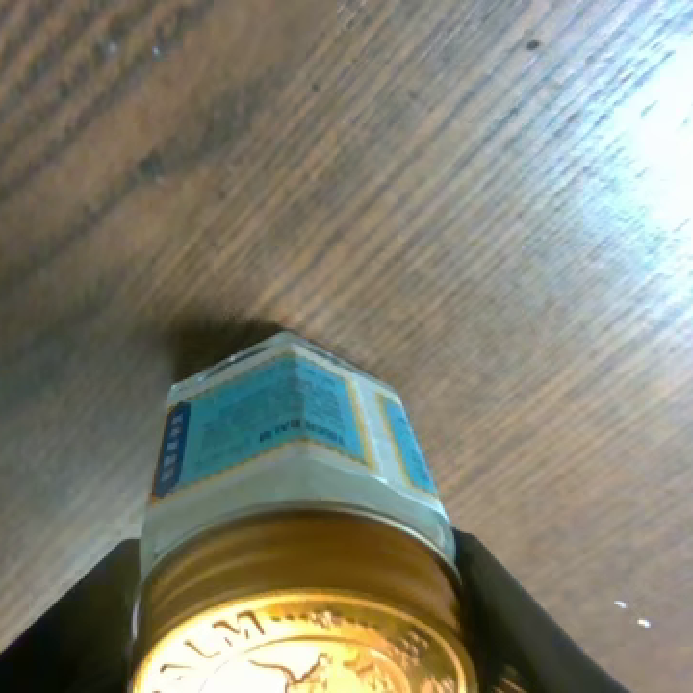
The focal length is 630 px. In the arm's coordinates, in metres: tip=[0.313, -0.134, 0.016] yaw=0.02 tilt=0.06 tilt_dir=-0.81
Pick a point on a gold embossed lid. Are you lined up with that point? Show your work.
Gold embossed lid: pixel (303, 605)
Going straight down, the gripper lands at: (263, 467)
Gap right in the image ≈ 0.002 m
Gap up in the image ≈ 0.020 m, after correcting for the viewing angle (in raw pixels, the point is below the landing spot)
Image right, in the arm's axes = (cos(yaw), sin(yaw)) = (cos(0.02), sin(0.02)) = (1.000, 0.020)
Image up, in the arm's axes = (-sin(yaw), cos(yaw)) = (-0.020, 1.000)
Move = gap right × image right + gap up × image up = 0.002 × (1.000, 0.020) + 0.020 × (-0.020, 1.000) = (0.002, 0.020) m
New position = tip + move = (0.313, -0.134) + (0.002, 0.020) = (0.315, -0.114) m
Length of the move = √(0.002² + 0.020²) = 0.02010 m
Lined up (within 0.02 m)? 0.02010 ≥ 0.02, so no
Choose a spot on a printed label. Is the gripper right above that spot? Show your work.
Printed label: pixel (282, 405)
Going straight down, the gripper lands at: (263, 467)
Gap right in the image ≈ 0.002 m
Gap up in the image ≈ 0.027 m
Image right, in the arm's axes = (cos(yaw), sin(yaw)) = (cos(0.02), sin(0.02)) = (1.000, 0.020)
Image up, in the arm's axes = (-sin(yaw), cos(yaw)) = (-0.020, 1.000)
Move = gap right × image right + gap up × image up = 0.002 × (1.000, 0.020) + 0.027 × (-0.020, 1.000) = (0.001, 0.027) m
New position = tip + move = (0.313, -0.134) + (0.001, 0.027) = (0.314, -0.107) m
Length of the move = √(0.001² + 0.027²) = 0.027 m
Lined up (within 0.02 m)? 0.027 ≥ 0.02, so no
